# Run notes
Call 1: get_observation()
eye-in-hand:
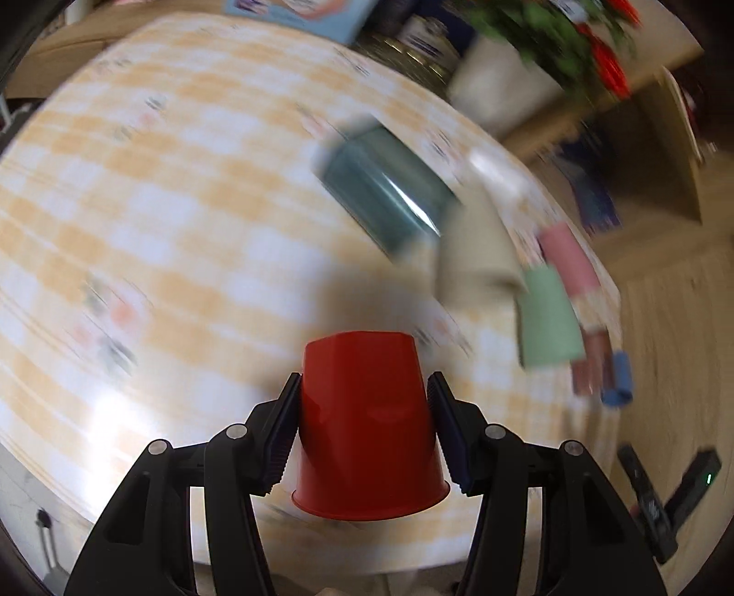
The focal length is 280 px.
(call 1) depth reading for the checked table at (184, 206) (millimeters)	161
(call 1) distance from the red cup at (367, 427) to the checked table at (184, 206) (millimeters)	185
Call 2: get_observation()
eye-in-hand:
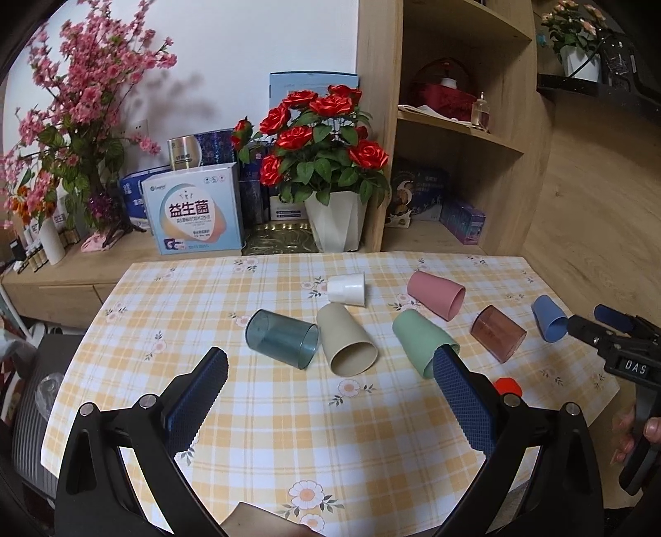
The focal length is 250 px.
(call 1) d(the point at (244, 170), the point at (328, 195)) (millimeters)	72
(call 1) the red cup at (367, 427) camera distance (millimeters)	84
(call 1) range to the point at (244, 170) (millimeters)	187
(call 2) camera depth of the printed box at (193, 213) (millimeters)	600
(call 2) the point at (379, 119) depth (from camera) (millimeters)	500
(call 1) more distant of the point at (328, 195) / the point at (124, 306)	point at (328, 195)
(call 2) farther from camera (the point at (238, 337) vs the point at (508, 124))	point at (508, 124)
